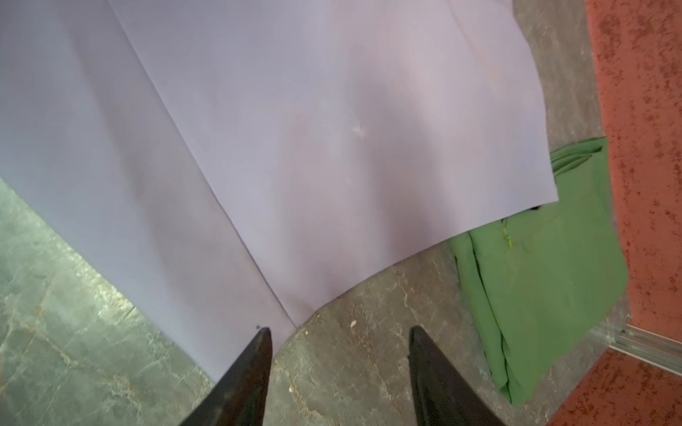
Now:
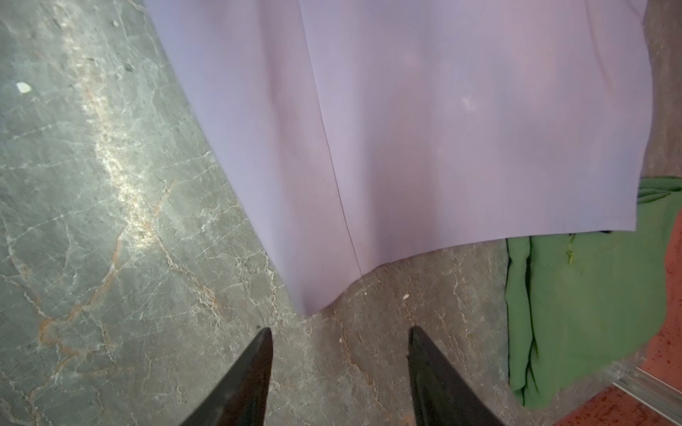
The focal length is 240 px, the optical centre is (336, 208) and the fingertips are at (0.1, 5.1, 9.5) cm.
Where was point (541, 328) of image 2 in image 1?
[503, 319]
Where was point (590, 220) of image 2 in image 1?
[513, 201]
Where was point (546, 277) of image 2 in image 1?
[491, 266]
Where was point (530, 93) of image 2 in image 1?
[419, 99]
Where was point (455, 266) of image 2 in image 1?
[399, 278]
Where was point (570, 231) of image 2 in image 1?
[500, 217]
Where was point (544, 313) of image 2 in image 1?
[501, 303]
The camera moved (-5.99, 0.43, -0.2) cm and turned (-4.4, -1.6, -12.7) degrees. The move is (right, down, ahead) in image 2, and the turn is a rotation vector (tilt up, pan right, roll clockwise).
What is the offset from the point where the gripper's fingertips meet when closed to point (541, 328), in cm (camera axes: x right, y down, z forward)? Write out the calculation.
In image 1: (503, 319)
Lens distortion: small
With the camera's turn undone = (503, 319) rotated by (4.4, 1.6, 12.7) degrees = (480, 333)
Shift in x = 480 - 541 = -61 px
Pixels from centre = 480 - 336 = 144 px
Depth = (focal length × move right - pixels from centre × move ahead) / shift = (240 × (-5.99) - 144 × (-0.2)) / (-61) = (-1437.6 - (-28.8)) / (-61) = -1408.8 / (-61) = 23.1 cm
Right of the camera ≈ 19.8 cm
Down from the camera ≈ 10.8 cm
From the fingertips = (right, down, depth) - fingertips = (19.8, 10.8, 23.1) - (0.1, 5.1, 9.5) = (19.7, 5.7, 13.6) cm
Between the fingers? no
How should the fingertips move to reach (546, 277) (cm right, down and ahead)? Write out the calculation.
In image 1: (491, 266)
Lens distortion: small
With the camera's turn undone = (491, 266) rotated by (4.4, 1.6, 12.7) degrees = (483, 281)
Shift in x = 483 - 546 = -63 px
Pixels from centre = 483 - 336 = 147 px
Depth = (focal length × move right - pixels from centre × move ahead) / shift = (240 × (-5.99) - 147 × (-0.2)) / (-63) = (-1437.6 - (-29.4)) / (-63) = -1408.2 / (-63) = 22.4 cm
Right of the camera ≈ 19.6 cm
Down from the camera ≈ 6.0 cm
From the fingertips = (right, down, depth) - fingertips = (19.6, 6.0, 22.4) - (0.1, 5.1, 9.5) = (19.5, 0.9, 12.9) cm
Between the fingers? no
